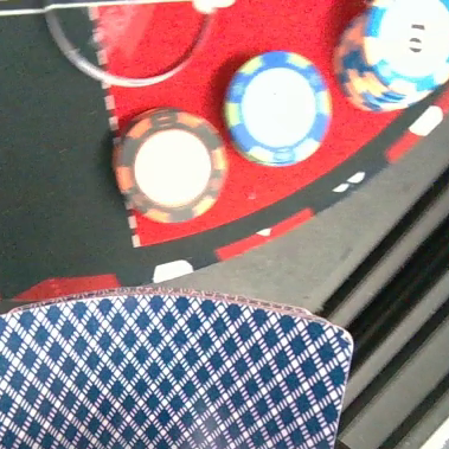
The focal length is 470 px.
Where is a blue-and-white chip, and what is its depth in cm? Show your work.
Position in the image: (278, 95)
Edges: (277, 51), (277, 165)
Apparent size = 165 - 51 = 114 px
Physical size ~ 4.1 cm
Depth = focal length * physical size / apparent size = 470 * 4.1 / 114 = 16.9 cm
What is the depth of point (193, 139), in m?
0.168
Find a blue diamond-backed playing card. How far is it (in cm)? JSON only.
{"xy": [155, 425], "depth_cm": 7.8}
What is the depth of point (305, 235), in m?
0.200
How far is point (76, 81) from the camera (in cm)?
17.0
